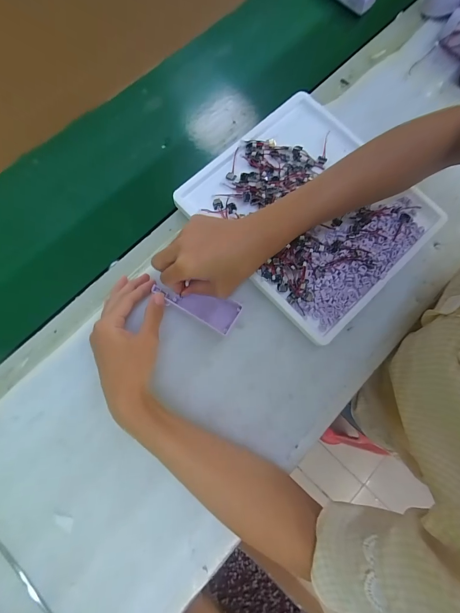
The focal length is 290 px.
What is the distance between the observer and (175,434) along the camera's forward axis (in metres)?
0.27

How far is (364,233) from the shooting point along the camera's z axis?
36.8 centimetres

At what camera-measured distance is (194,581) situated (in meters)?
0.30

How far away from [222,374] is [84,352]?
169 millimetres

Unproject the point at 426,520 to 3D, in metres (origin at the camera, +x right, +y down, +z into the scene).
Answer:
(0.145, 0.158, 0.213)

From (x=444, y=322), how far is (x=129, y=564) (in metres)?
0.41

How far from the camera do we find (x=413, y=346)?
0.30 m

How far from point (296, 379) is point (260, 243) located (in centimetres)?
17.0

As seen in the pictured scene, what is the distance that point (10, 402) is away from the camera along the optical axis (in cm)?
33.4

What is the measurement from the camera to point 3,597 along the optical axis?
0.29 m

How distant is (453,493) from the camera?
203 millimetres

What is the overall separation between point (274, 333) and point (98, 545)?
301 millimetres

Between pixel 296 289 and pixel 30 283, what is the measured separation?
364mm

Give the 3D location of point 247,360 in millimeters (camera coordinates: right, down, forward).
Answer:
(22, 67, 357)

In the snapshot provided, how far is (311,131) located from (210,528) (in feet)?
1.68

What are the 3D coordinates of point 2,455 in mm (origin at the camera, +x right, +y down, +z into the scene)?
(-253, 165, 320)

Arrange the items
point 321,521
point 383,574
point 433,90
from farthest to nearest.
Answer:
1. point 433,90
2. point 321,521
3. point 383,574

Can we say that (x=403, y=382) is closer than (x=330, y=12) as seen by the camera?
Yes

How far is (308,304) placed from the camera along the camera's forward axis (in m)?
0.35

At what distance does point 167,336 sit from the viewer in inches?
13.99

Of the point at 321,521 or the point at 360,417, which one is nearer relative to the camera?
the point at 321,521

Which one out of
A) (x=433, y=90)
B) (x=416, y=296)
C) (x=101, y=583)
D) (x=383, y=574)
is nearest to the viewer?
(x=383, y=574)

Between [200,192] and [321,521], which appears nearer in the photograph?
[321,521]
